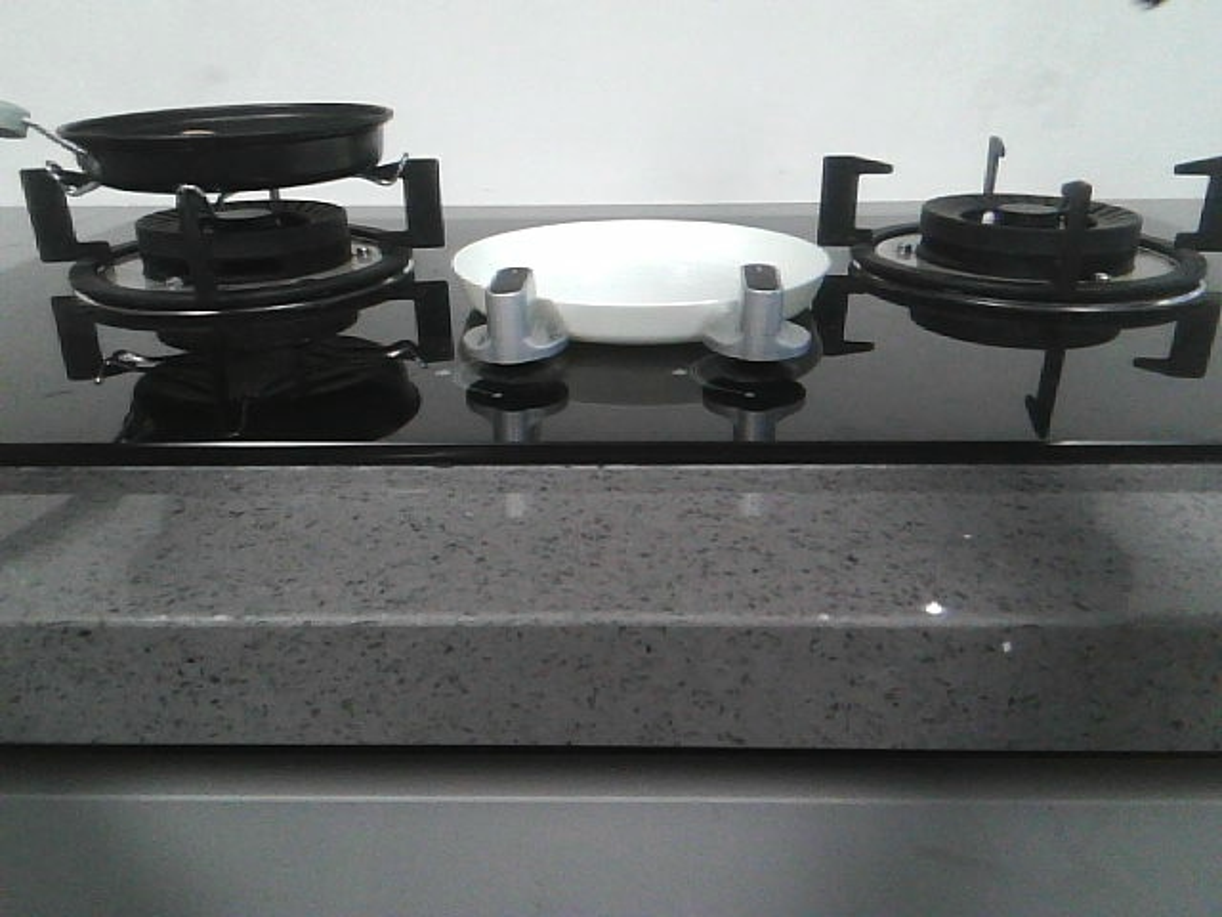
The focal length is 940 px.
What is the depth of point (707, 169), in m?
0.773
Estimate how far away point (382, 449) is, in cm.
31.3
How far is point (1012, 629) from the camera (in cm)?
23.1
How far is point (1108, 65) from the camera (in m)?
0.743
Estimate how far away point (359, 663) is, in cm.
23.7
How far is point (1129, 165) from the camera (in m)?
0.770
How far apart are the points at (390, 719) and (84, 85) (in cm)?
74.0
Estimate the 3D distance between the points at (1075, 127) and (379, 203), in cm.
57.4
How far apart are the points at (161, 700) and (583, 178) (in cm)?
62.1
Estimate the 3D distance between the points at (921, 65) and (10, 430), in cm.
86.6
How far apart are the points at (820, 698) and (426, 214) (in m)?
0.386
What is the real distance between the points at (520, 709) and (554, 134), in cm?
62.1
